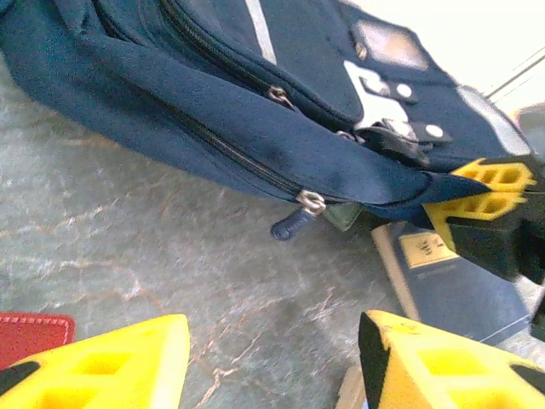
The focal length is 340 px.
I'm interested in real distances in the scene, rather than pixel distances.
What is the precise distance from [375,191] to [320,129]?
1.70 inches

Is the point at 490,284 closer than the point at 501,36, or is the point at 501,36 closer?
the point at 490,284

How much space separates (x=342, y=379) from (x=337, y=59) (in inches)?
10.02

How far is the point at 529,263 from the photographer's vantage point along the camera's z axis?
0.18 meters

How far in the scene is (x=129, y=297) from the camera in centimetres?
18.4

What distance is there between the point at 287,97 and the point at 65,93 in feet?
0.44

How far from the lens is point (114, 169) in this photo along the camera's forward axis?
21.4 centimetres

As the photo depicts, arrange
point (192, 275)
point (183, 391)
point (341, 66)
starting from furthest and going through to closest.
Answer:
point (341, 66) → point (192, 275) → point (183, 391)

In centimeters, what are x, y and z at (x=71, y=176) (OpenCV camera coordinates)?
(-11.7, -1.7, 19.9)

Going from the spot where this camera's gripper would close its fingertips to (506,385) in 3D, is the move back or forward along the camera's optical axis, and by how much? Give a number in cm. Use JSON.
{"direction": "back", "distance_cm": 3.7}

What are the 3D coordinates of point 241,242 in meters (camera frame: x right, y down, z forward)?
(-0.019, 0.026, 0.237)

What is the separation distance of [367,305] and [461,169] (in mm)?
125

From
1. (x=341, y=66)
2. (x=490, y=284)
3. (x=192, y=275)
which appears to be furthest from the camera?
(x=490, y=284)

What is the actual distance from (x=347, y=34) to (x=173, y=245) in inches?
11.19

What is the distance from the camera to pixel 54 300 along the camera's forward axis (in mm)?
166

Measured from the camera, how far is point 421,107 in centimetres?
30.5

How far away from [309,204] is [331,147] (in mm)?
31

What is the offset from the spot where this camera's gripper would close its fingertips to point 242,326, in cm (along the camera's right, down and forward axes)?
(-1.7, 4.1, 11.5)

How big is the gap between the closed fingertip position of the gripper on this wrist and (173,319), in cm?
2.7

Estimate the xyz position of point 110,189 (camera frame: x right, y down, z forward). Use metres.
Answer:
(-0.098, -0.010, 0.207)

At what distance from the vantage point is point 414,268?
30.0 cm

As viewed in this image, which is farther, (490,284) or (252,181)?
(490,284)

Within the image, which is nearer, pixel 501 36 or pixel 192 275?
pixel 192 275

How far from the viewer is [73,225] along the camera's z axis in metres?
0.19

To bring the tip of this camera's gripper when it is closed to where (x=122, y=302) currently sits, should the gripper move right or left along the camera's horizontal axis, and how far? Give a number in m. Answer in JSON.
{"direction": "left", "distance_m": 0.081}

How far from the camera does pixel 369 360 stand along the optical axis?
0.278 ft

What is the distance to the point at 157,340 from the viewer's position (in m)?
0.07
